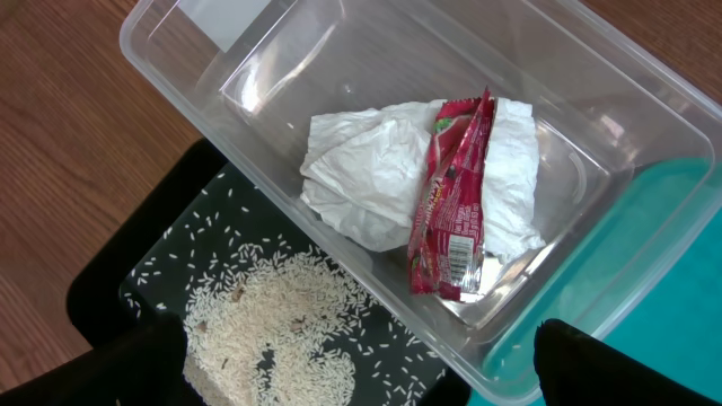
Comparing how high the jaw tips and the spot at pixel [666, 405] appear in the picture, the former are higher.
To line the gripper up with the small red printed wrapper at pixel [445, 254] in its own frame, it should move 0.05 metres to the right and 0.06 metres down.
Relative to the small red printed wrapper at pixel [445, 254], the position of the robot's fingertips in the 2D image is lower.
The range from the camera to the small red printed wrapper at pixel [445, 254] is 0.24 metres.
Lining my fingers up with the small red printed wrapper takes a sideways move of 0.05 metres to the right.
